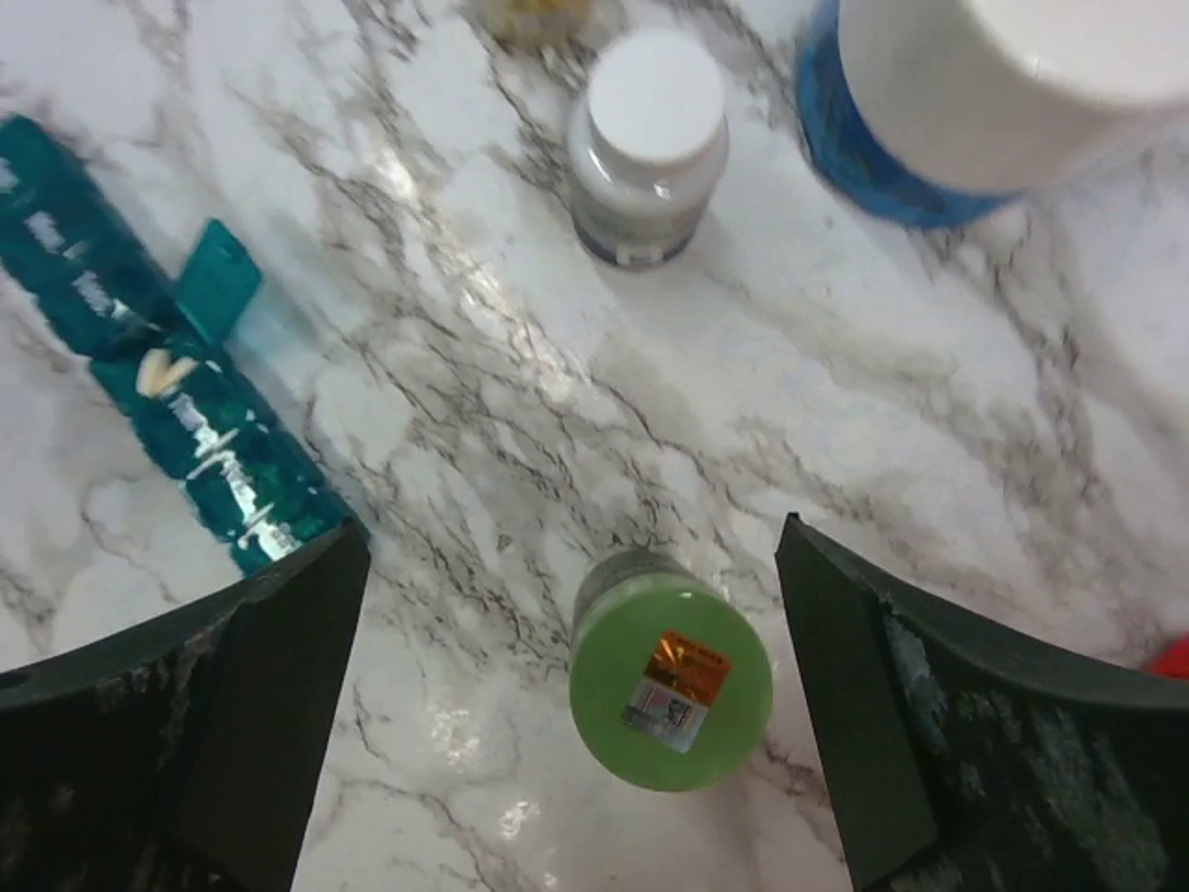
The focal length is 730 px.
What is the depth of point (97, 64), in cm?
28.8
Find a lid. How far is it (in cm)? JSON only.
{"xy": [658, 101], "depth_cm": 20.1}
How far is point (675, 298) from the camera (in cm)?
28.7
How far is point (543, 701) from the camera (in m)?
0.277
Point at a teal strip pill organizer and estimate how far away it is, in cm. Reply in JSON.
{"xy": [151, 333], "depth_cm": 26.2}
